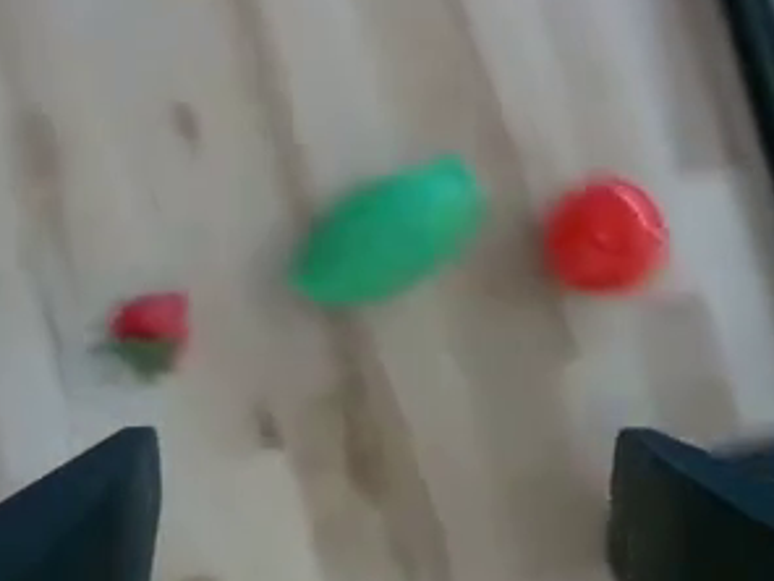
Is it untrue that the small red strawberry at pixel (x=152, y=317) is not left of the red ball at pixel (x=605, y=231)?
Yes
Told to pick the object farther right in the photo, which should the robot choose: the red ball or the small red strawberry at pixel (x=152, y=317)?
The red ball
